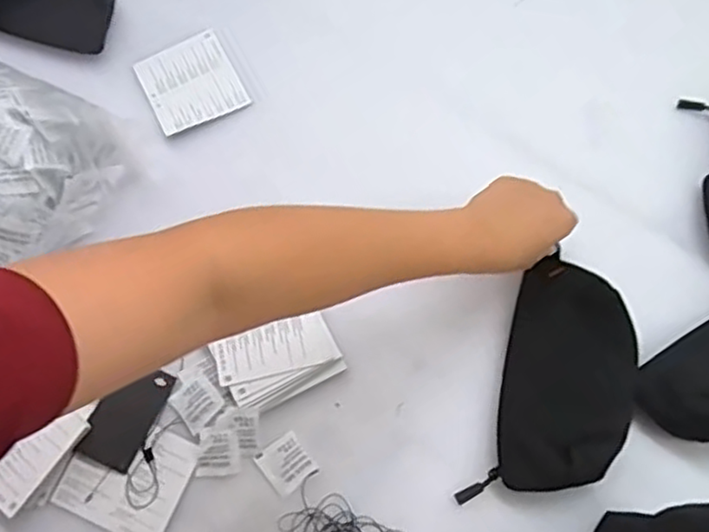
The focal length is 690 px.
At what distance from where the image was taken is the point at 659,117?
0.668 m

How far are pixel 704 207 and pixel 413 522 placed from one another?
38.4 centimetres

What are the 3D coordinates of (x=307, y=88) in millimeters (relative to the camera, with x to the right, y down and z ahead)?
(-46, -174, 676)

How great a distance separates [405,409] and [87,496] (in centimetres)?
27.6

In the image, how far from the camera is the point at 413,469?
1.866 ft

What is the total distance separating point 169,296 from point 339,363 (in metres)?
0.280

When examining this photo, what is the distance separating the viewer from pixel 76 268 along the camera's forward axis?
29.3cm

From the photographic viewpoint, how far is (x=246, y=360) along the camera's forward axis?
0.585 metres

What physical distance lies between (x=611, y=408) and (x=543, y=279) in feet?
0.393

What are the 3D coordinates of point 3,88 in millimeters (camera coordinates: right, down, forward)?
(-313, -158, 614)

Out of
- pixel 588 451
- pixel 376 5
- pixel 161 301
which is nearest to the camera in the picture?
pixel 161 301

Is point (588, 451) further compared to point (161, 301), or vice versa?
point (588, 451)

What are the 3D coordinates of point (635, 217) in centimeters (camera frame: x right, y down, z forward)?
(26.1, -4.6, 64.0)

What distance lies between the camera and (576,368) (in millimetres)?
570

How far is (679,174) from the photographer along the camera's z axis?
64.5 centimetres

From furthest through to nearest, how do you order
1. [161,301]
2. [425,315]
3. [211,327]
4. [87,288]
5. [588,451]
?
1. [425,315]
2. [588,451]
3. [211,327]
4. [161,301]
5. [87,288]

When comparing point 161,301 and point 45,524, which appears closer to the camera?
point 161,301

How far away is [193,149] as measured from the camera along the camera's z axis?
2.225ft

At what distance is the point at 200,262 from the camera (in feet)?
1.119

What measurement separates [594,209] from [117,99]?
47.4 cm

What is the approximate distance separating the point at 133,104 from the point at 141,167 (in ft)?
0.240

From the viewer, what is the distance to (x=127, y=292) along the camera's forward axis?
308 mm

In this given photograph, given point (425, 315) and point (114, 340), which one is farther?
point (425, 315)
